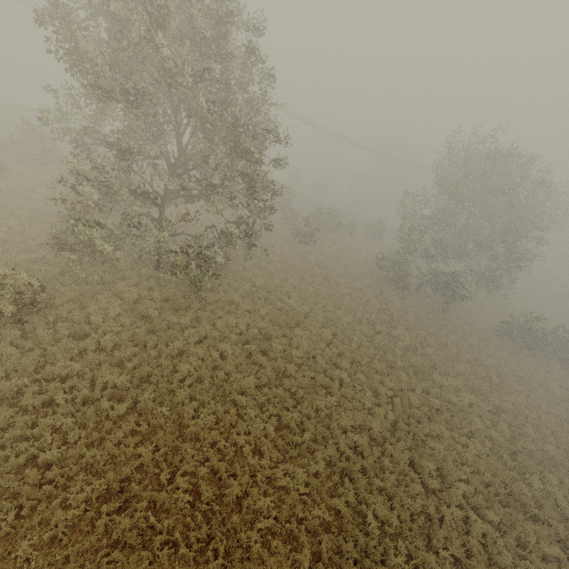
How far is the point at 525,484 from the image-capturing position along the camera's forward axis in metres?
13.6

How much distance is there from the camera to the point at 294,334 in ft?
56.4

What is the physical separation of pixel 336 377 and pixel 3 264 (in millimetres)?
17631

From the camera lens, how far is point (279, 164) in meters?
15.5

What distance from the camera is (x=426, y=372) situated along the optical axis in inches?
712

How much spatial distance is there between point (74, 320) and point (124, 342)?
2692mm

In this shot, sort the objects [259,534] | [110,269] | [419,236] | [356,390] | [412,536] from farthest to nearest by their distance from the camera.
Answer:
1. [419,236]
2. [110,269]
3. [356,390]
4. [412,536]
5. [259,534]

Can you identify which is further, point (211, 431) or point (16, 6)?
point (16, 6)

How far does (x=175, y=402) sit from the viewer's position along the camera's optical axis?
36.5 ft

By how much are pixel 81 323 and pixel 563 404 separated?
31234 millimetres

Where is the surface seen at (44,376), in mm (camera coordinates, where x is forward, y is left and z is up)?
(10180, 8605, -3292)

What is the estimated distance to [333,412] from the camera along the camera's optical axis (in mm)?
13227

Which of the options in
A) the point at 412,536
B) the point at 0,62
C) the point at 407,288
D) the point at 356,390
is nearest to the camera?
the point at 412,536

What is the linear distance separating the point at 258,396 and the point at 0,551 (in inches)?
325

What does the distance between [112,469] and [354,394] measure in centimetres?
1055

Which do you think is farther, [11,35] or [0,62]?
[11,35]

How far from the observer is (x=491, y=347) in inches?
969

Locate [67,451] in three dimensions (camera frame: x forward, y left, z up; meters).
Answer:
(8.72, 6.66, -5.11)

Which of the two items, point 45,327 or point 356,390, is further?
point 356,390

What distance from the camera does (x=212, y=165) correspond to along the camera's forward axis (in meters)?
12.1

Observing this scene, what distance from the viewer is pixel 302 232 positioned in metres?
29.4
